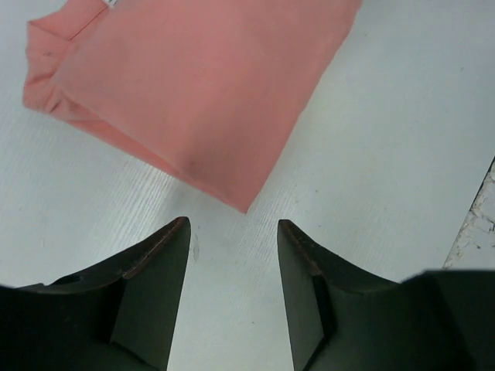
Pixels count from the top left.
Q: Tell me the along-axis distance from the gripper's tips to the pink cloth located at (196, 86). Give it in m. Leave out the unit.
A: 0.165
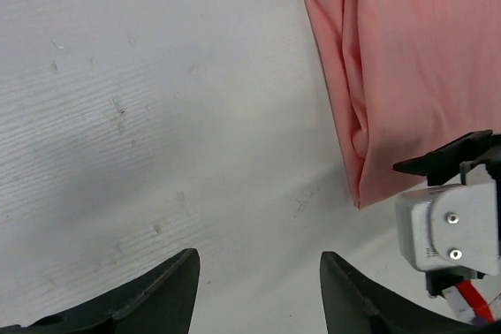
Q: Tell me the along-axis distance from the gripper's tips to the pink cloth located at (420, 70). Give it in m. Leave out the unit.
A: 0.231
